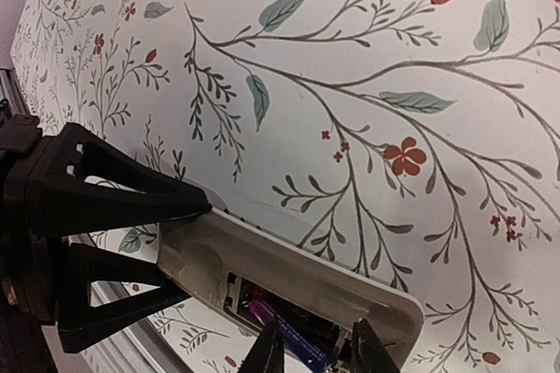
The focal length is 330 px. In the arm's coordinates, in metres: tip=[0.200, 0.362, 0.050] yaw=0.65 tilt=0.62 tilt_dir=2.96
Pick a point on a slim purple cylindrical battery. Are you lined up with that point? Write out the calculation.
Slim purple cylindrical battery: at (308, 354)
Where the gripper would land if lowered straight down: (336, 311)
Gap right in the image ≈ -0.010 m
Gap up in the image ≈ -0.019 m
Image right, in the arm's axes = (cos(yaw), sin(yaw)) = (cos(0.65), sin(0.65)) = (0.796, 0.605)
Image up, in the arm's axes = (-sin(yaw), cos(yaw)) = (-0.605, 0.796)
Move = gap right × image right + gap up × image up = -0.010 × (0.796, 0.605) + (-0.019) × (-0.605, 0.796) = (0.004, -0.021) m
Goal = tip + move = (0.200, 0.362) + (0.004, -0.021) = (0.204, 0.341) m
Distance to move = √(0.004² + (-0.021)²) = 0.021 m
Lined up (within 0.02 m)? 0.021 ≥ 0.02, so no
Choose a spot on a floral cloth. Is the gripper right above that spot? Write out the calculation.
Floral cloth: at (397, 100)
Where the gripper would land if lowered straight down: (336, 311)
Gap right in the image ≈ 0.017 m
Gap up in the image ≈ 0.076 m
Image right, in the arm's axes = (cos(yaw), sin(yaw)) = (cos(0.65), sin(0.65)) = (0.796, 0.605)
Image up, in the arm's axes = (-sin(yaw), cos(yaw)) = (-0.605, 0.796)
Move = gap right × image right + gap up × image up = 0.017 × (0.796, 0.605) + 0.076 × (-0.605, 0.796) = (-0.032, 0.071) m
Goal = tip + move = (0.200, 0.362) + (-0.032, 0.071) = (0.168, 0.433) m
Distance to move = √((-0.032)² + 0.071²) = 0.078 m
Lined up (within 0.02 m)? 0.078 ≥ 0.02, so no
